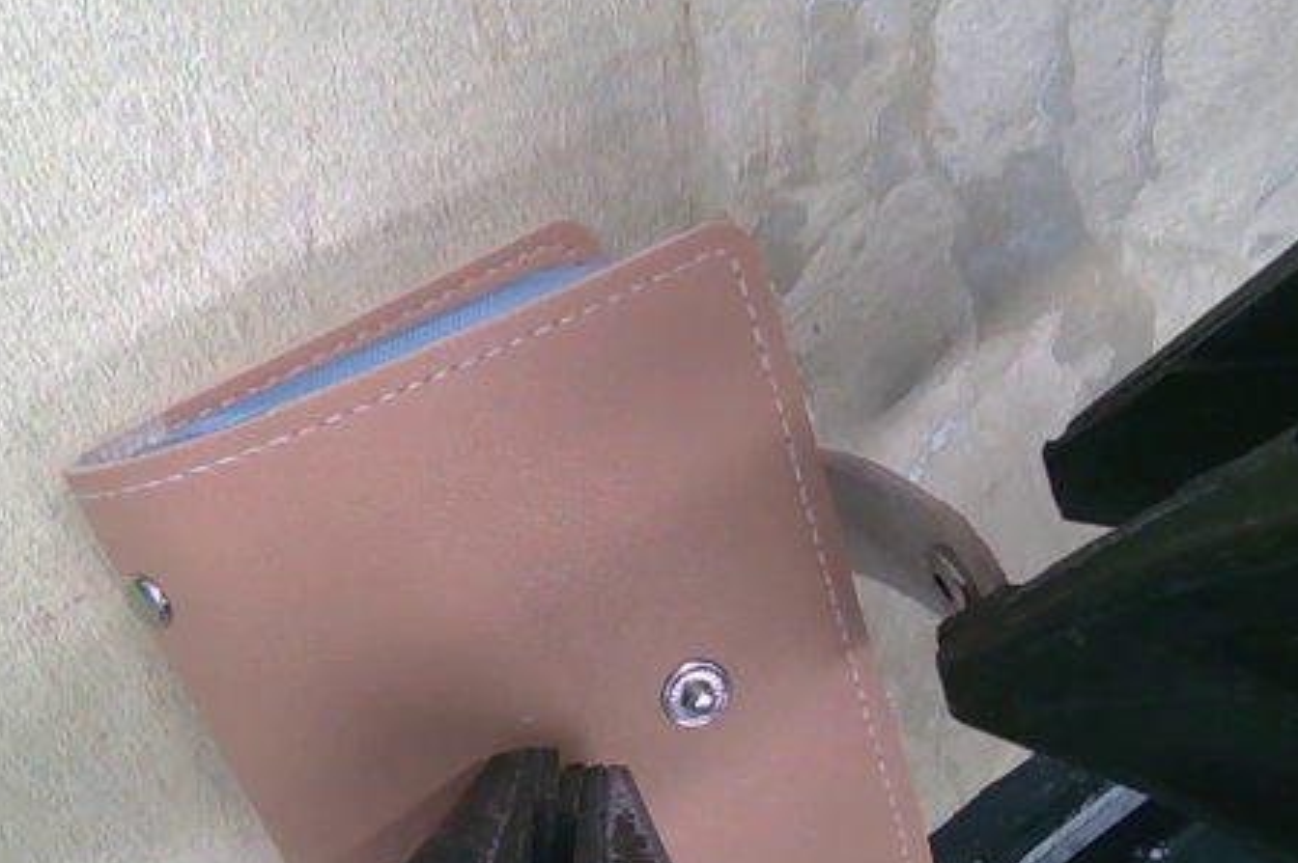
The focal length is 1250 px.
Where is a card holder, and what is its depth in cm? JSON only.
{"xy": [476, 542], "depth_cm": 13.8}
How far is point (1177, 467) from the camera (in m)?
0.152
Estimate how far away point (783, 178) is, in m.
0.173
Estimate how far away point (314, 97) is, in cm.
14.5
